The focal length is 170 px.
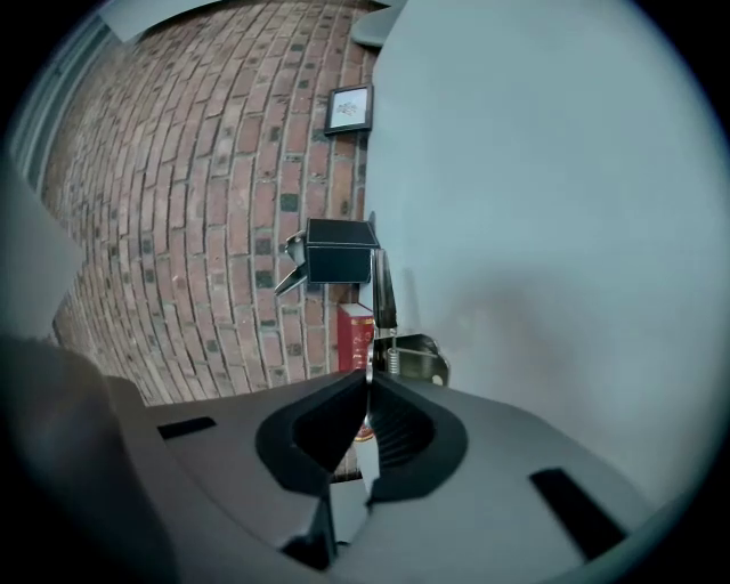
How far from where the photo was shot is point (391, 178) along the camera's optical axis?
22.2cm

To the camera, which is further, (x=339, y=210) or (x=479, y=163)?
(x=339, y=210)

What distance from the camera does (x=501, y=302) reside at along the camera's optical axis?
8.8 cm

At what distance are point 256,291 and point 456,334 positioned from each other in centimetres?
40.5

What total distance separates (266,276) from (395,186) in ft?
1.06

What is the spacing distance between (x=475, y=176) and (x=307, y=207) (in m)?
0.34

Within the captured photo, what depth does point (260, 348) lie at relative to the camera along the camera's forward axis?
15.42 inches

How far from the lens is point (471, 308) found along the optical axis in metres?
0.11

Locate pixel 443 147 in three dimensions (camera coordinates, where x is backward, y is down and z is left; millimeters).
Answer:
(-121, -127, -68)

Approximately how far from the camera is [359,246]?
258 mm

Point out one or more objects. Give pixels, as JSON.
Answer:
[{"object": "bar", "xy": [386, 299]}]

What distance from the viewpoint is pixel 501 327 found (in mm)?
88

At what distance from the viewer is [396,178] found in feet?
0.69

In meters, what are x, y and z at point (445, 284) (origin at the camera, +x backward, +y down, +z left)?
(-0.136, -0.004, -0.065)

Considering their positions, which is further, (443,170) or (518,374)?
(443,170)

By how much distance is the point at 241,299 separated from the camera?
0.35 meters

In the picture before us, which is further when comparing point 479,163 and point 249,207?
point 249,207

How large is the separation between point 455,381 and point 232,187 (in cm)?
50.4
